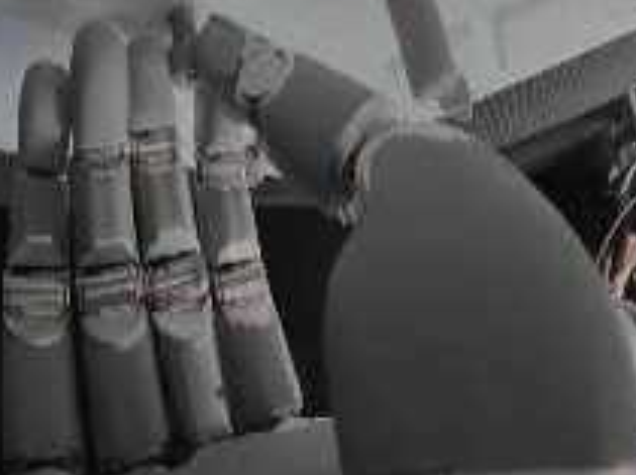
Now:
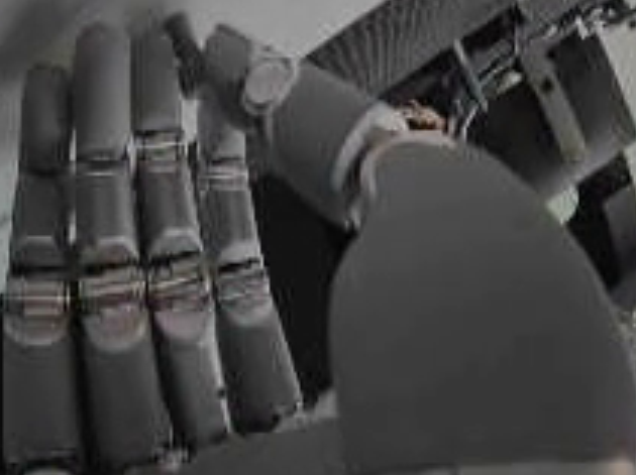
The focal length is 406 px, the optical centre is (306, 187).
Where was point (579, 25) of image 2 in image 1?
out of view
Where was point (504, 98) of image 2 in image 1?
out of view
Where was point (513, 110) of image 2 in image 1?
out of view
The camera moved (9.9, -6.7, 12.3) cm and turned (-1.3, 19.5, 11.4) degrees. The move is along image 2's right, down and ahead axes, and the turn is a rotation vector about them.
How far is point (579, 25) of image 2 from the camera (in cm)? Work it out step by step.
Same point in image 1: out of view, so can't triangulate
Depth: about 110.1 cm
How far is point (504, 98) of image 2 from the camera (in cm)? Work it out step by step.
Same point in image 1: out of view, so can't triangulate
Depth: about 113.0 cm
